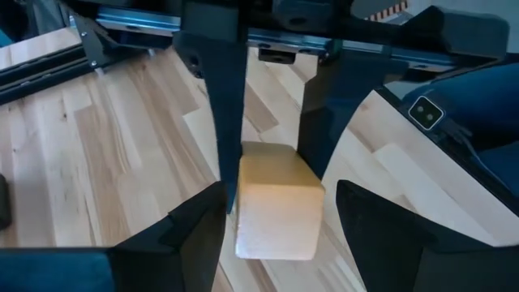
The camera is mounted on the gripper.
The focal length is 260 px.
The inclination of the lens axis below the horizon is 57 degrees.
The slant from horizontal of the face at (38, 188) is 0 degrees.
